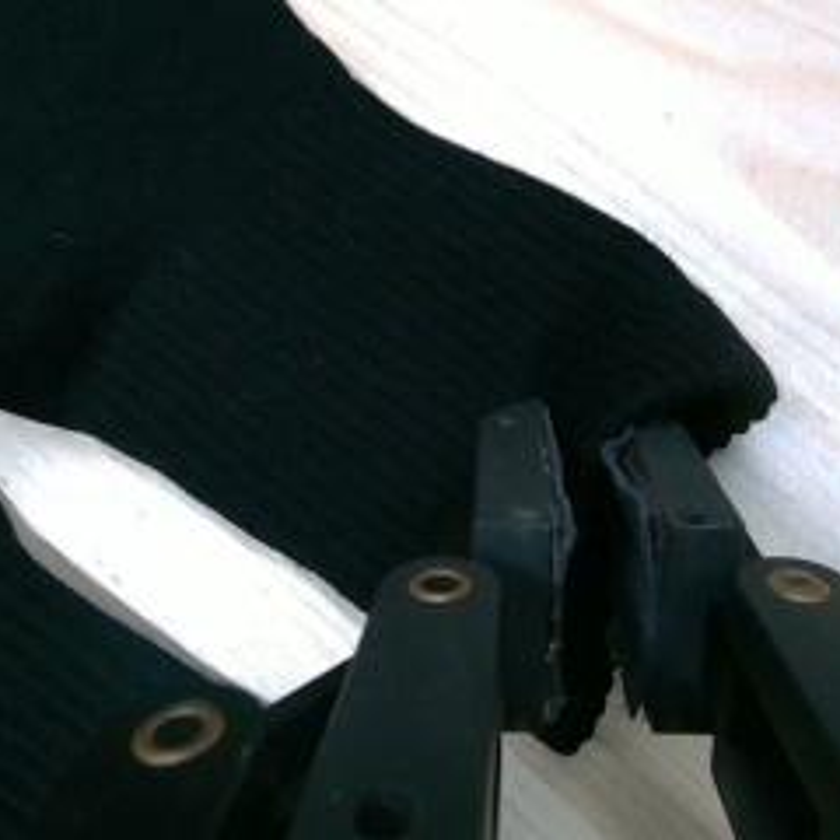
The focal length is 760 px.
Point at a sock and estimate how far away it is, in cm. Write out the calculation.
Pixel: (246, 285)
Opposite edges: (157, 466), (356, 84)
Size in the image = √((356 − 157)² + (466 − 84)²) = 431 px
Actual size ≈ 7.2 cm
Distance from the camera = focal length × actual size / size in the image = 760 × 7.2 / 431 = 12.7 cm
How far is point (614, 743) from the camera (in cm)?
10.8
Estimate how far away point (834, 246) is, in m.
0.126
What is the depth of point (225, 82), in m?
0.136
